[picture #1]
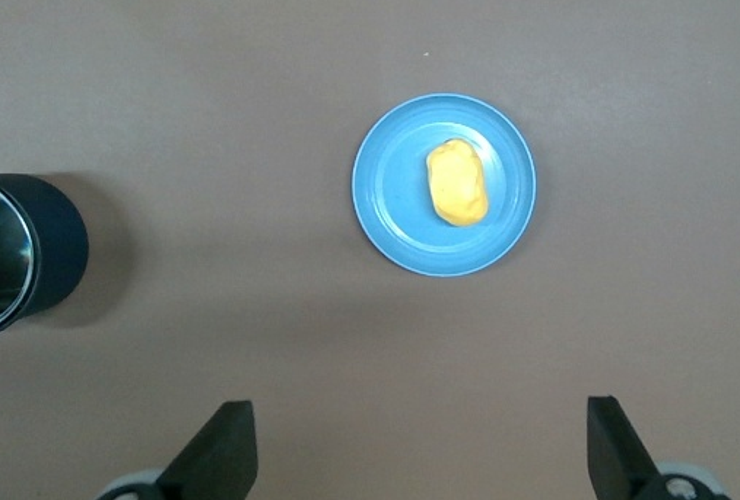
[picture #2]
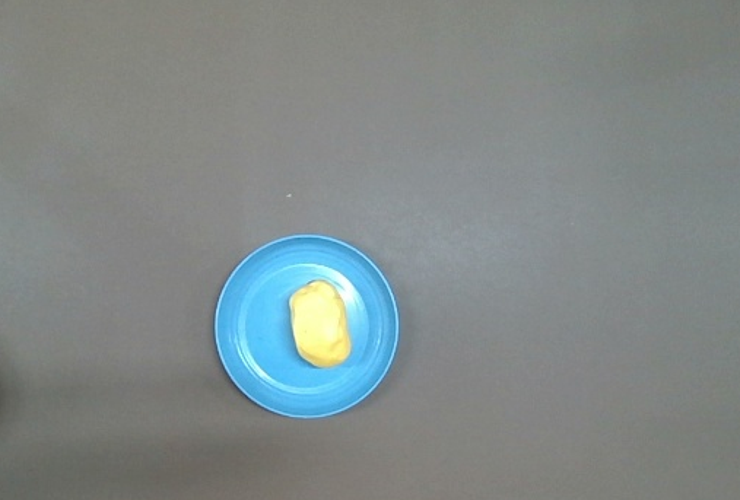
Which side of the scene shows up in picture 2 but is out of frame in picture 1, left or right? Right.
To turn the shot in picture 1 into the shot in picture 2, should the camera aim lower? No.
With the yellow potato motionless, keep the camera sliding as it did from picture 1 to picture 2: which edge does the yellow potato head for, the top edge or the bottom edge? The bottom edge.
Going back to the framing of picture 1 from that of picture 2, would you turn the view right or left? Left.
